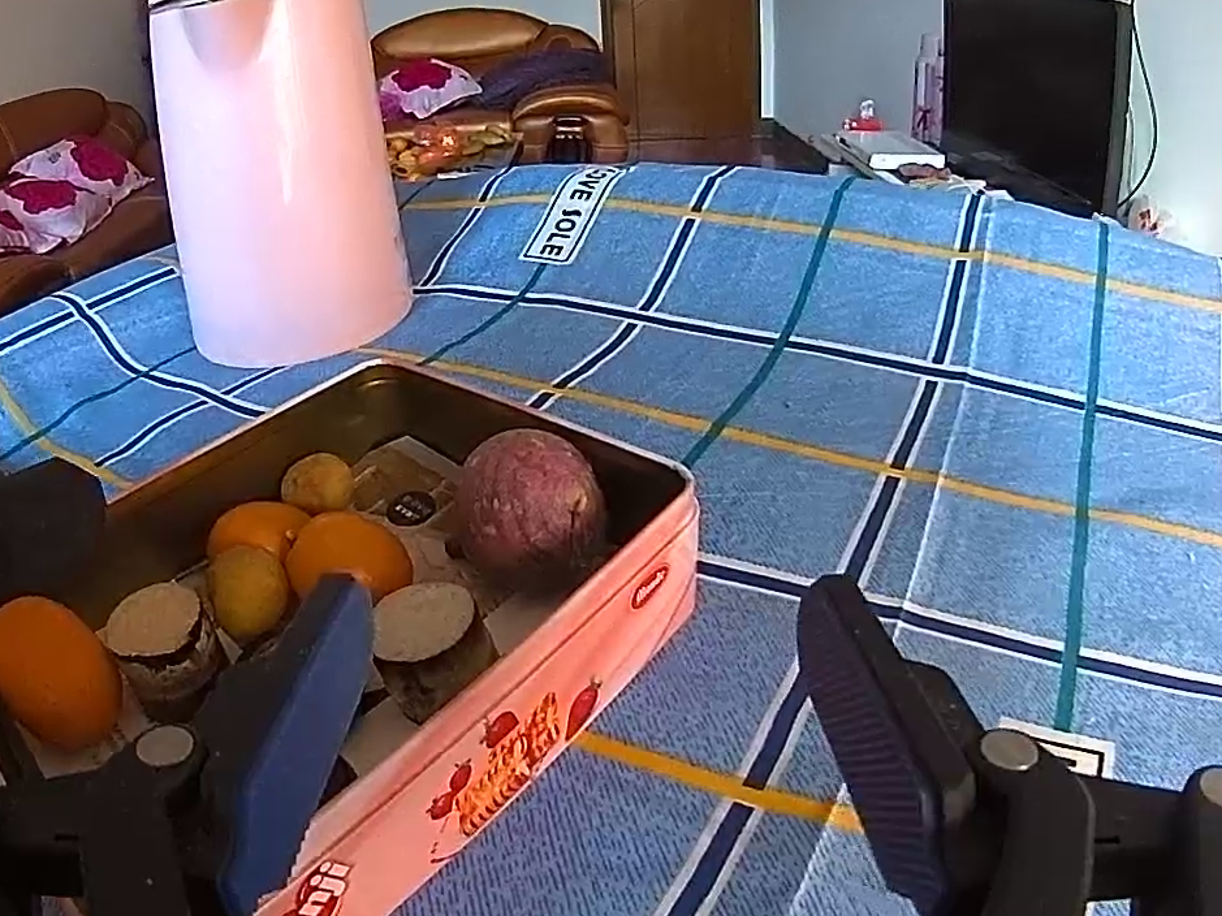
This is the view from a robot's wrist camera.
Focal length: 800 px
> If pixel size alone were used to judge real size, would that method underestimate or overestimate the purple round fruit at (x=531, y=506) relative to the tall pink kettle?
Overestimate.
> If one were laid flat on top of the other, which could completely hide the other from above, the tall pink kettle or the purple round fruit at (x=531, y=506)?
The tall pink kettle.
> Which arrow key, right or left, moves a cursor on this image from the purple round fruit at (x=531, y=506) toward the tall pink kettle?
Left.
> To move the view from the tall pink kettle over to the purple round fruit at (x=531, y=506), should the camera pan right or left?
Right.
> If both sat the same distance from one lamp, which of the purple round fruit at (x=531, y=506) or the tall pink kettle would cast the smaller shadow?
The purple round fruit.
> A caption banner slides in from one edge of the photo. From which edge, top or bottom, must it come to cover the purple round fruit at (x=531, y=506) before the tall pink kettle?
Bottom.
